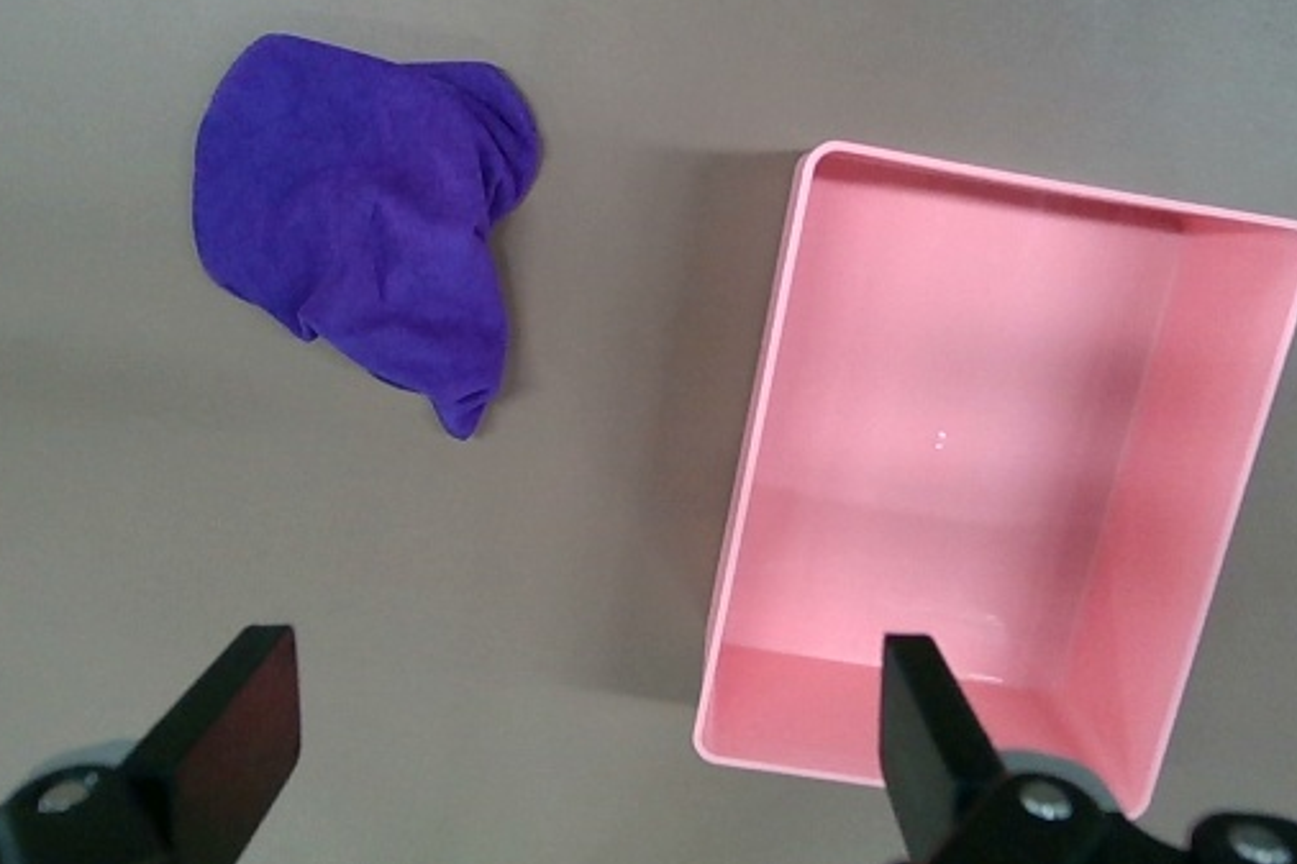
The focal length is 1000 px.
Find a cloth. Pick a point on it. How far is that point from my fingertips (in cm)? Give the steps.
Where the fingertips would meet: pixel (599, 652), depth ≈ 16.4 cm
Cloth: pixel (362, 216), depth ≈ 52.6 cm
Forward = object depth − fingertip depth = 52.6 − 16.4 = 36.2 cm
Right of the fingertips ≈ -15.0 cm
Down from the fingertips ≈ -9.9 cm
Distance = √(forward² + right² + down²) = √(36.2² + (-15.0)² + (-9.9)²) = 40.4 cm
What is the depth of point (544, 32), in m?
0.533
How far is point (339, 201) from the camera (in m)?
0.529
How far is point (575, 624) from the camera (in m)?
0.603
